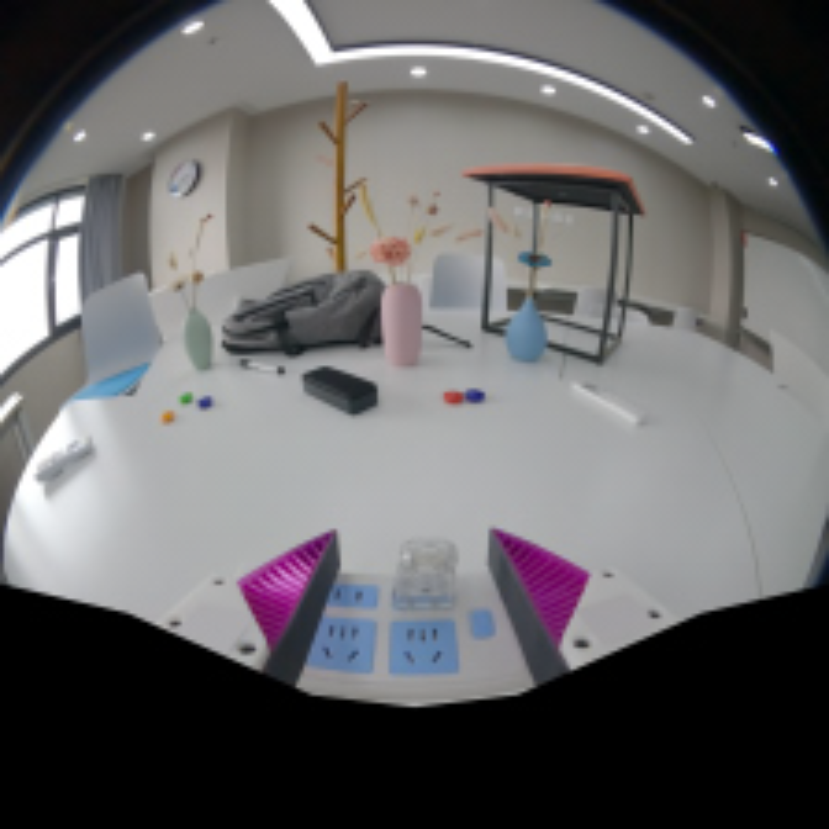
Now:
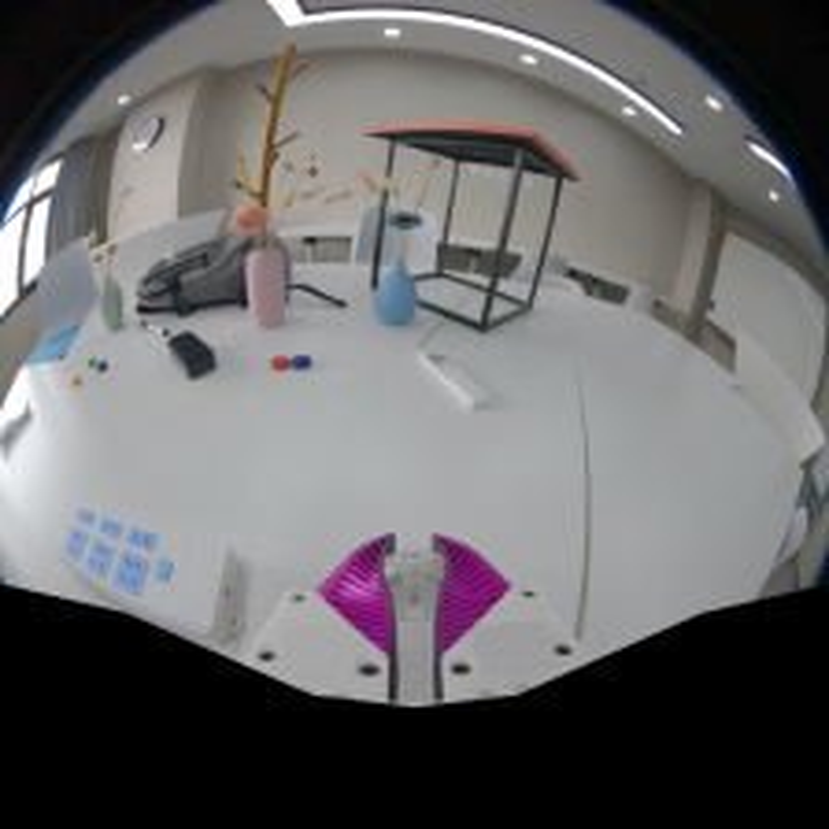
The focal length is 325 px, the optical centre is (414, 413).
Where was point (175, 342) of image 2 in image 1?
[316, 377]
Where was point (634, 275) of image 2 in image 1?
[675, 298]
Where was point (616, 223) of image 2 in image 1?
[651, 248]
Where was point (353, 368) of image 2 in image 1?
[521, 400]
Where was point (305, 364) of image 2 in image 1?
[479, 397]
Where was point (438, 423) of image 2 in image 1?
[620, 440]
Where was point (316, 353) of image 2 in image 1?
[477, 388]
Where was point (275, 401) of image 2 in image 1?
[470, 432]
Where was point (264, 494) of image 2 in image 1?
[519, 518]
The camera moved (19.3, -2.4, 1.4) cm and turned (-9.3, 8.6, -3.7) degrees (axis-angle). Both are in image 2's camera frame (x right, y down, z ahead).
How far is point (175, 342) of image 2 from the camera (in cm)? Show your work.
Match in image 1: (316, 377)
Lens distortion: too large to triangulate
Depth by eye ≈ 43.5 cm
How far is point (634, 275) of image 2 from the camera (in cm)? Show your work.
Match in image 1: (675, 298)
Lens distortion: too large to triangulate
Depth by eye ≈ 280.0 cm
